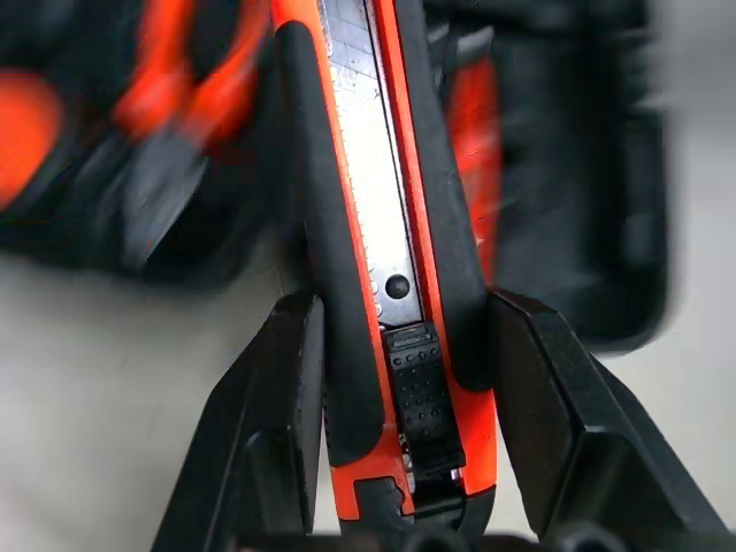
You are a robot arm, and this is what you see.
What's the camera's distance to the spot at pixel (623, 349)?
The z-distance from the camera to the spot at pixel (623, 349) is 15.2 cm.
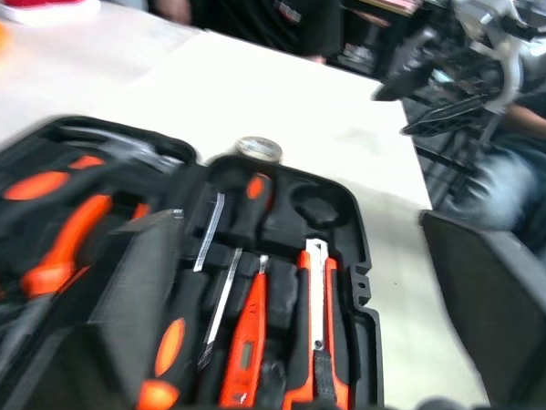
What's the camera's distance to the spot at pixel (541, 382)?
The z-distance from the camera to the spot at pixel (541, 382) is 6.3 cm.
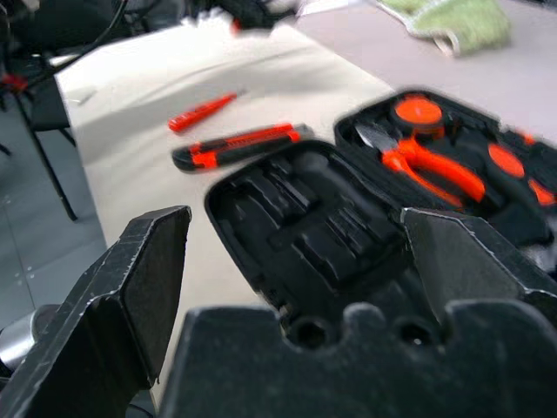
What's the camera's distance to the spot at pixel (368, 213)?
The z-distance from the camera to the spot at pixel (368, 213) is 28.2 cm.
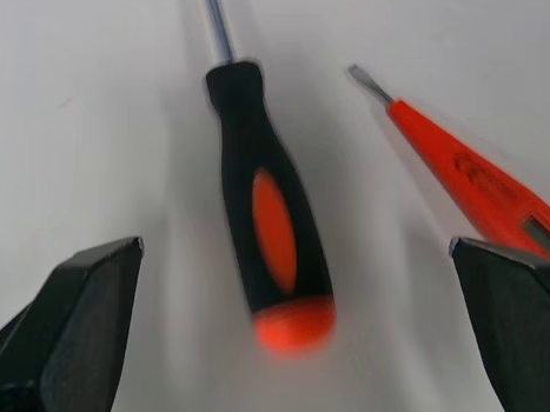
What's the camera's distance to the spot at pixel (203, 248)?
The z-distance from the camera to the spot at pixel (203, 248) is 13.0 cm.
